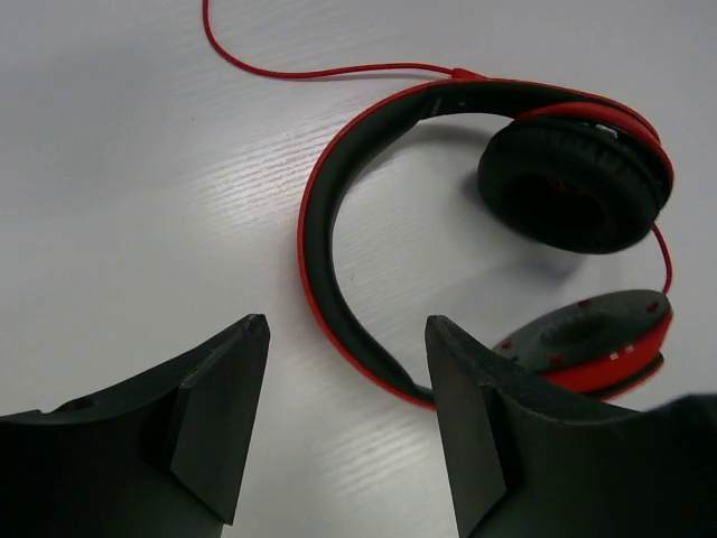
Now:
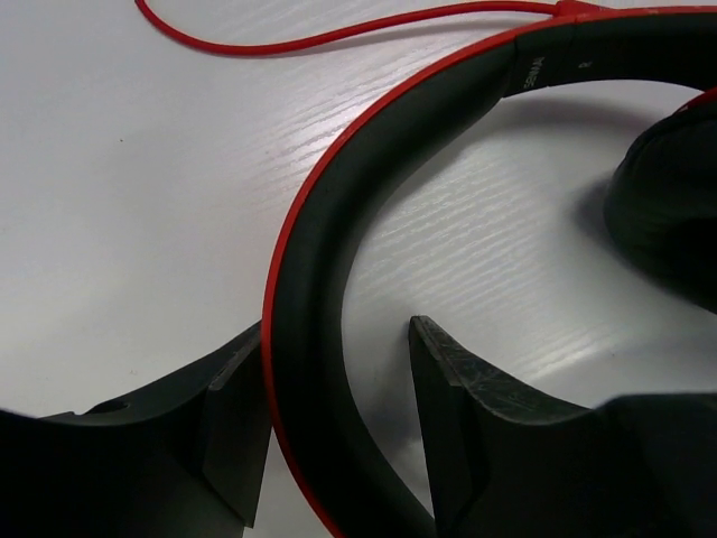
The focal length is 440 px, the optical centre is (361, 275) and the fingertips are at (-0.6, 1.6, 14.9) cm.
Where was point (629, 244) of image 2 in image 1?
[490, 200]
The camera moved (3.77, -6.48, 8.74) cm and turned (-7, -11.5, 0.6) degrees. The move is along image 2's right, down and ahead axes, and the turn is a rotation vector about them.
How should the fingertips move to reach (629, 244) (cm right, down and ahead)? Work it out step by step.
Match in image 1: (490, 200)
Lens distortion: small
Corrected for the turn = (490, 200) rotated by (7, 11.5, -0.6) degrees = (598, 132)
Shift in y = 132 - 244 = -112 px
Pixels from centre = 132 - 275 = -143 px
Depth = (focal length * move down - pixels from centre * move ahead) / shift = (440 * (-6.48) - (-143) * 8.74) / (-112) = (-2851.2 - (-1249.82)) / (-112) = -1601.38 / (-112) = 14.3 cm
Right of the camera = (x - centre x) * depth / focal length = (629 - 361) * 14.3 / 440 = 8.7 cm
Down from the camera = (y - centre y) * depth / focal length = (244 - 275) * 14.3 / 440 = -1.0 cm
Offset = (right, down, depth) - fingertips = (8.7, -1.0, 14.3) - (-0.6, 1.6, 14.9) = (9.3, -2.6, -0.6) cm
Would closing now pinch that exact spot? no
